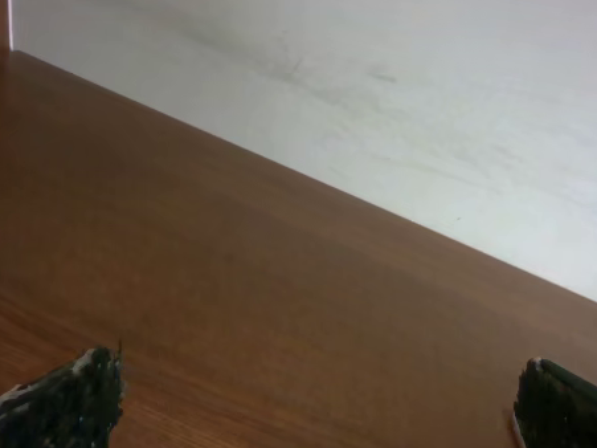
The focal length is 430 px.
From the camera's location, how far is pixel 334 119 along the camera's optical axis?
0.600 m

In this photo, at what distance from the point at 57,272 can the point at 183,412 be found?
5.91 inches

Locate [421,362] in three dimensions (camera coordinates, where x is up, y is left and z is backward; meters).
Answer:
(-0.125, -0.111, -0.379)

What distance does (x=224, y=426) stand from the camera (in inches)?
10.69

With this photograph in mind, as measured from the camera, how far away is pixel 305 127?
61.5cm

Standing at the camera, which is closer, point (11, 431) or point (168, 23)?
point (11, 431)

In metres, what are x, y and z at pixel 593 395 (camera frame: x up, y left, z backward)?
(-0.030, -0.052, -0.071)

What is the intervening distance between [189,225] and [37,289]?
6.03 inches

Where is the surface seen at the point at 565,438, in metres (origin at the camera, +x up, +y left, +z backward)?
(-0.040, -0.050, -0.077)

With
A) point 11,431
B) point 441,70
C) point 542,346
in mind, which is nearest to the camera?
point 11,431

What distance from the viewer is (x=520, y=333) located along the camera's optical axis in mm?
472

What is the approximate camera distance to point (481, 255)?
61.2 cm

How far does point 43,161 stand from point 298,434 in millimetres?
371

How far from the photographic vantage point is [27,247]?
0.346 meters

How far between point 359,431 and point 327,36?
0.469m

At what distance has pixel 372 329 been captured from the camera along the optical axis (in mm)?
397

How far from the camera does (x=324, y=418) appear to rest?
0.298 m

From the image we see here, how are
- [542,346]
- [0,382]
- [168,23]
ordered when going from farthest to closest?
[168,23] → [542,346] → [0,382]

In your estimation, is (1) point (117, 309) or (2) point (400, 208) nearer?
(1) point (117, 309)

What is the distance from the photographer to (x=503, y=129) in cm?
54.8

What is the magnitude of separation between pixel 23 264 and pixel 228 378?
0.176 metres

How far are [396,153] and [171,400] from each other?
44.2cm

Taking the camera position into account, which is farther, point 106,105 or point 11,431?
point 106,105
